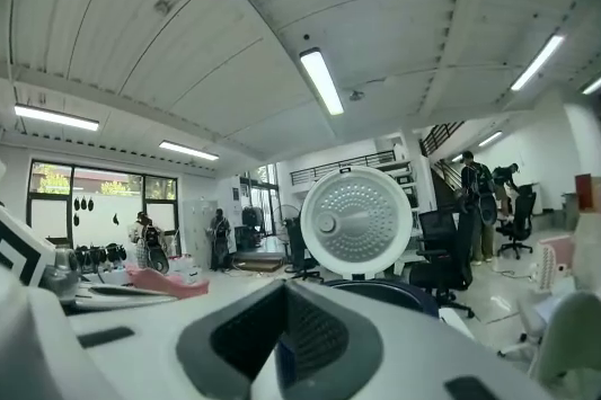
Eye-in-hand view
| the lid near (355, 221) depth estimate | 0.401 meters. |
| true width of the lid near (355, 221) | 0.274 meters. |
